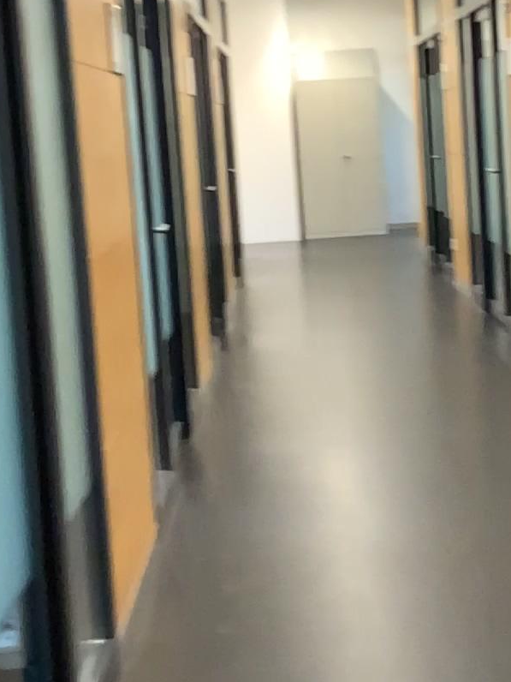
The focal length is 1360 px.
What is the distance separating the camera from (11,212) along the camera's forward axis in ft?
8.78

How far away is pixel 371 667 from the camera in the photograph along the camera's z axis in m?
3.47

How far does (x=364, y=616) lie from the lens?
3818 millimetres

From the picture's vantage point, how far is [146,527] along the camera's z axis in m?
4.33

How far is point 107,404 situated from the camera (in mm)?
3770

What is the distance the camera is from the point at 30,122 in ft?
9.87
